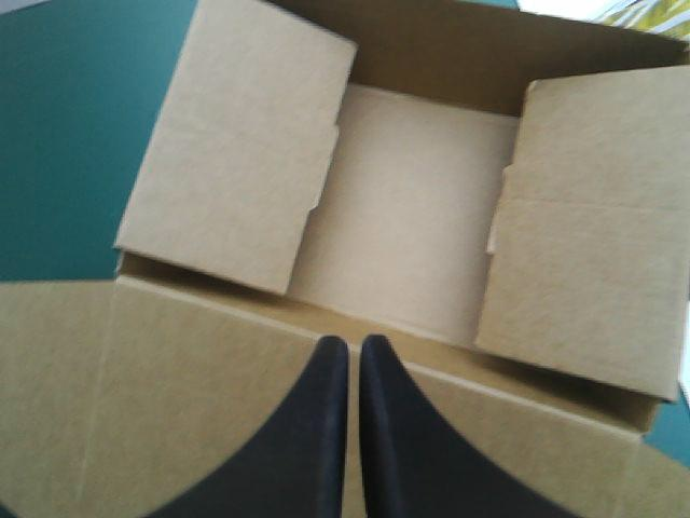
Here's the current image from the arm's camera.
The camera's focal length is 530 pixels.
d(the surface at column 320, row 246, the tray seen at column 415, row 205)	7.5 centimetres
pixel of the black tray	not in this picture
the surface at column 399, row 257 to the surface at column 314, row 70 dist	14.0 centimetres
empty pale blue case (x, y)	not in view
